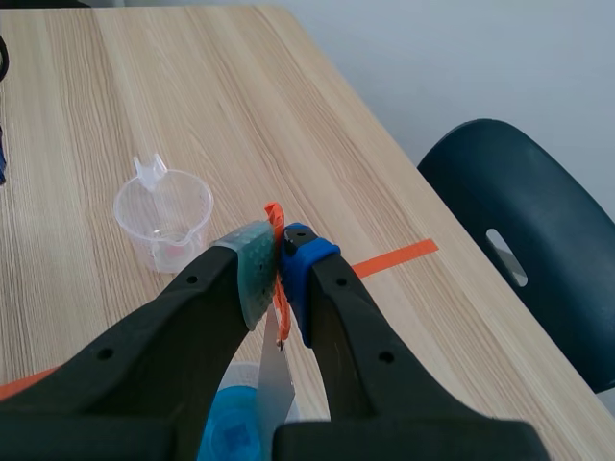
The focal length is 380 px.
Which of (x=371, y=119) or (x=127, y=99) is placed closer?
(x=127, y=99)

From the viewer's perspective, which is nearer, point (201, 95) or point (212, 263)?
point (212, 263)

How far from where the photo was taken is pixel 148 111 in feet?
1.910

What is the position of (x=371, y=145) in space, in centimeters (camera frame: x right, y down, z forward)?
(9.8, -14.2, 64.1)

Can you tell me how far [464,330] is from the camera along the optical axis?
1.522 ft

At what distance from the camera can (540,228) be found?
1.838 ft

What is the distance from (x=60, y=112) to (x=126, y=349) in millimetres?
620

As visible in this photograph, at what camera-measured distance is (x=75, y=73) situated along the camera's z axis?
0.602 metres

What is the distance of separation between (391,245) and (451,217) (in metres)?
0.123

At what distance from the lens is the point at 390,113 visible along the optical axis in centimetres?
106.8

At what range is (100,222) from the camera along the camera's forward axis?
1.488 feet

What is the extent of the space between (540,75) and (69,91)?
2.887 feet

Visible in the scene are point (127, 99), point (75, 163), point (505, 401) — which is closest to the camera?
point (505, 401)

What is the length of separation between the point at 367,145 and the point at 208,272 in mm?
580

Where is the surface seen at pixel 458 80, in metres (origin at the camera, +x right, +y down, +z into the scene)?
(0.347, -0.355, 0.892)

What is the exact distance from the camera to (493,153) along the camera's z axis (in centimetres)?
61.3

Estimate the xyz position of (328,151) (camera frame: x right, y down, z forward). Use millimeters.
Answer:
(23, -125, 611)

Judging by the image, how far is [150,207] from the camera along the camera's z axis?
43.1 centimetres

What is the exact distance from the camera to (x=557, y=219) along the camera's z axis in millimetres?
548

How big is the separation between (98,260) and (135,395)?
42.1 centimetres

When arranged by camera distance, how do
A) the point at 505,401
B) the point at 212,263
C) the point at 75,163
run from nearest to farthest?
the point at 212,263, the point at 505,401, the point at 75,163

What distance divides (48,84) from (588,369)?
87.5 centimetres

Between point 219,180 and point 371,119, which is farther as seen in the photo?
point 371,119
